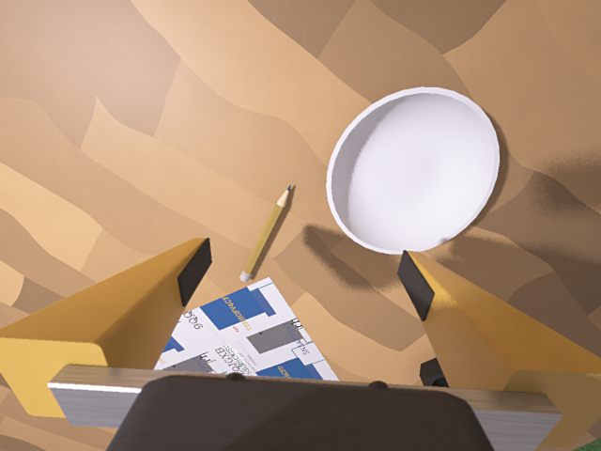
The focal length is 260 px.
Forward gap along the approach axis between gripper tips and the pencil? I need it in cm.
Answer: 6.5
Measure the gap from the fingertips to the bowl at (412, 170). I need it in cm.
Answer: 10.9
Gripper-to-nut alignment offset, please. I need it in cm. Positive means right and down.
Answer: [+12.9, +17.3]
